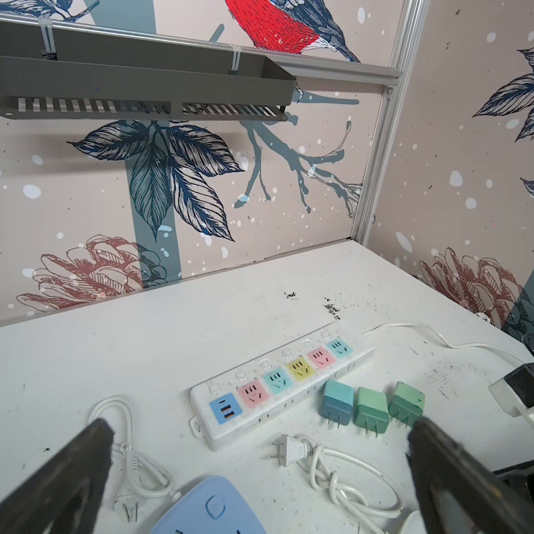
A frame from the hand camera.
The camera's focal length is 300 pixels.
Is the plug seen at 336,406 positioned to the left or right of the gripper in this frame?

right

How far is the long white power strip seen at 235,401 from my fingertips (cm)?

33.2 centimetres

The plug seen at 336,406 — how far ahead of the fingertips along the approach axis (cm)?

21.9 centimetres

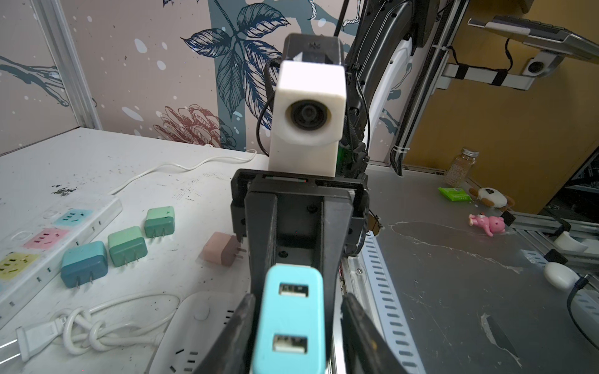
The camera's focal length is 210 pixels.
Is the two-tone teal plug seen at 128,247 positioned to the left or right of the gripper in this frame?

left

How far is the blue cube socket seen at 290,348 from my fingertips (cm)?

1.9 centimetres

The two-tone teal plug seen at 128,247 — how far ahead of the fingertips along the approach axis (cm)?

17.3 centimetres

